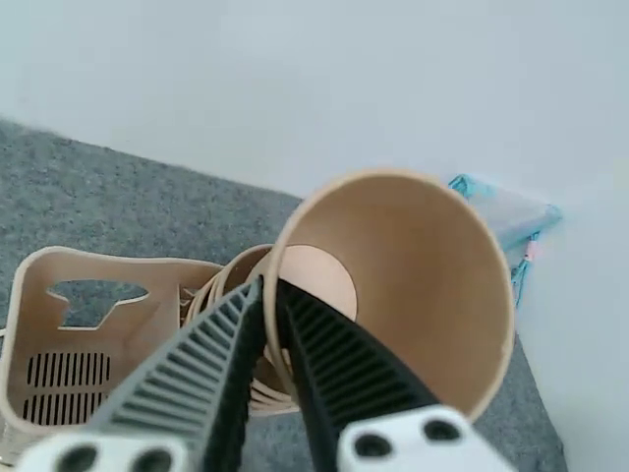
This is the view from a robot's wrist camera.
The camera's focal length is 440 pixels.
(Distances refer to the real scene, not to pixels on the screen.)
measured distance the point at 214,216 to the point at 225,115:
3.8 in
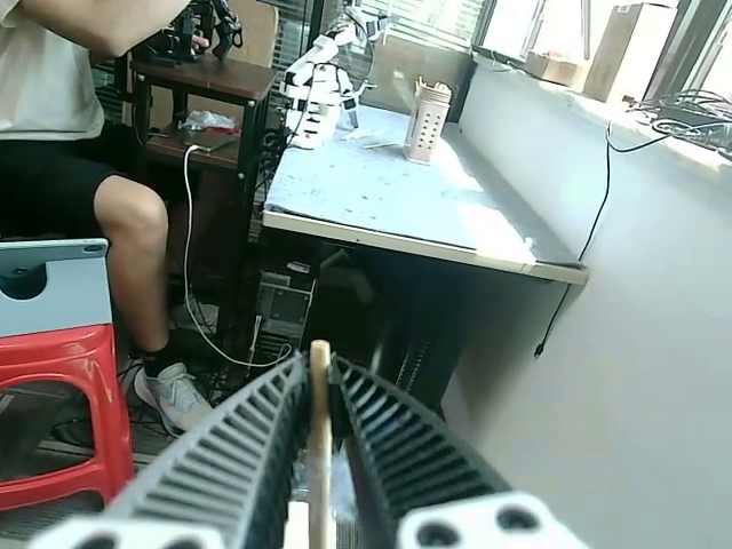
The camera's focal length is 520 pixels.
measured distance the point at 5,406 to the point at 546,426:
39.9 in
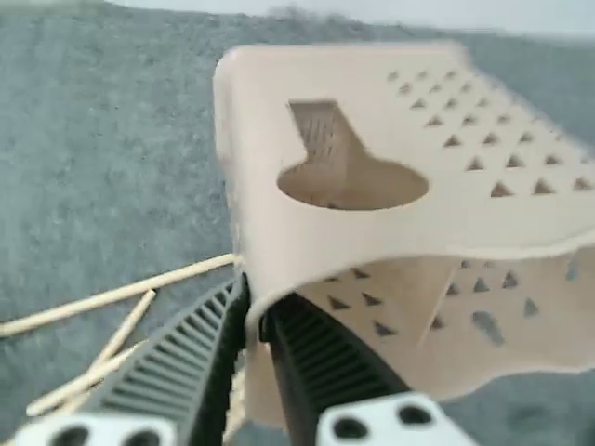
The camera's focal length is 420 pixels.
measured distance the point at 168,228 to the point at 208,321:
6.0 in
